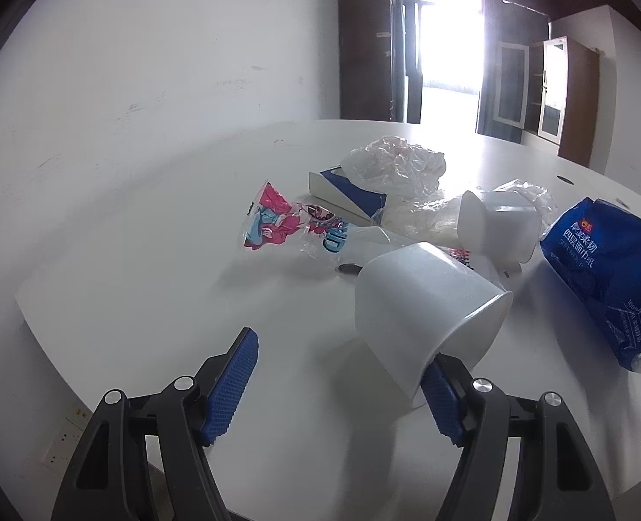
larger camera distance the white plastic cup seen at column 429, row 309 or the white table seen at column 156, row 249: white table
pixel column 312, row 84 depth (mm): 1472
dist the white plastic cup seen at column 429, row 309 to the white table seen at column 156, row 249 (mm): 289
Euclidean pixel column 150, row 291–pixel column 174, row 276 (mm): 28
